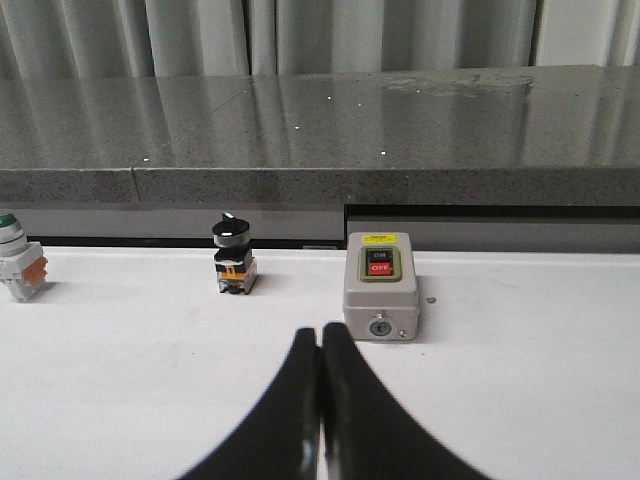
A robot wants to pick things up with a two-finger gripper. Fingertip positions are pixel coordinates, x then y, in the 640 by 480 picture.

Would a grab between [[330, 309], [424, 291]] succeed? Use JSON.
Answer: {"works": true}

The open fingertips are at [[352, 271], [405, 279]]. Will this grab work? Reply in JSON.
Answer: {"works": false, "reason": "too_narrow"}

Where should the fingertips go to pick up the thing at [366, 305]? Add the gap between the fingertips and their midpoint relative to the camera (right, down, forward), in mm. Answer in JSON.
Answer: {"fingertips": [[333, 287], [425, 288]], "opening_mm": 79, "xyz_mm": [54, 52, 429]}

